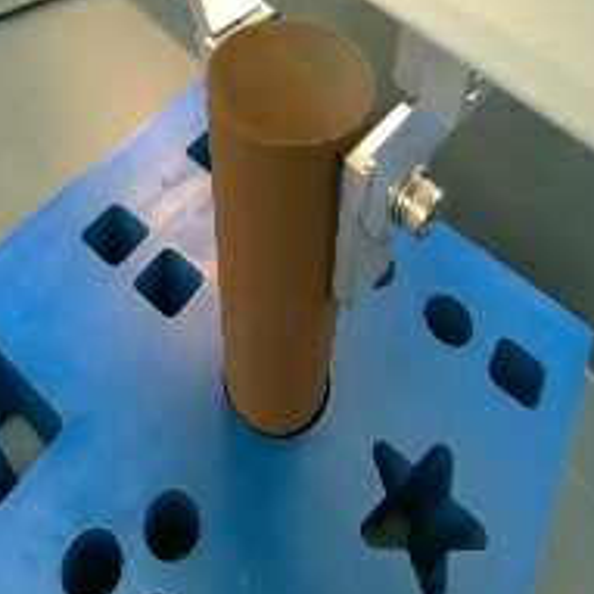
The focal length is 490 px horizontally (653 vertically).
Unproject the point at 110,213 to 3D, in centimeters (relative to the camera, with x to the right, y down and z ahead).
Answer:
(-8.8, -3.0, 22.5)

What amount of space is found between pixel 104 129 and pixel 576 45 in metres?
0.313

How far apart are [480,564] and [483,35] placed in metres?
0.143

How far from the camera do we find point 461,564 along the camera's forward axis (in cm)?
16.9

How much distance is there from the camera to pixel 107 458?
16.6 cm

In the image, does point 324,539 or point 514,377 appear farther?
point 514,377

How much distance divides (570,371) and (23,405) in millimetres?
240

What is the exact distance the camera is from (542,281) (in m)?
0.293

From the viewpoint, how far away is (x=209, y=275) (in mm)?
214

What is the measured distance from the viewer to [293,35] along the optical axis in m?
0.121

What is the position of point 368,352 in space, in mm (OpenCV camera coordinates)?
(30, 18, 207)

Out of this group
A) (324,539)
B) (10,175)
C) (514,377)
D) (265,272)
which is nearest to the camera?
(265,272)

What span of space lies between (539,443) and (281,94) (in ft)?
0.513

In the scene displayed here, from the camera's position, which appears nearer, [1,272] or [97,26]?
[1,272]

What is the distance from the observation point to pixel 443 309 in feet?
0.766

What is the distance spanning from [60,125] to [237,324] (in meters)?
0.244

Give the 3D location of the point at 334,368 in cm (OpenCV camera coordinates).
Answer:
(1.5, 2.2, 20.0)

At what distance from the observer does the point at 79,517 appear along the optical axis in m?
0.155

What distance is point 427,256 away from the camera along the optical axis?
240mm

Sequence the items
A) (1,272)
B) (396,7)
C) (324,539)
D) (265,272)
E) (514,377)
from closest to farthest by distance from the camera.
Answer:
(396,7)
(265,272)
(324,539)
(1,272)
(514,377)

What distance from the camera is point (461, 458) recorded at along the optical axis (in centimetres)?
18.9

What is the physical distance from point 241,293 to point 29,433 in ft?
0.469

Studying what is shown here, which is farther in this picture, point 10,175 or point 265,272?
point 10,175
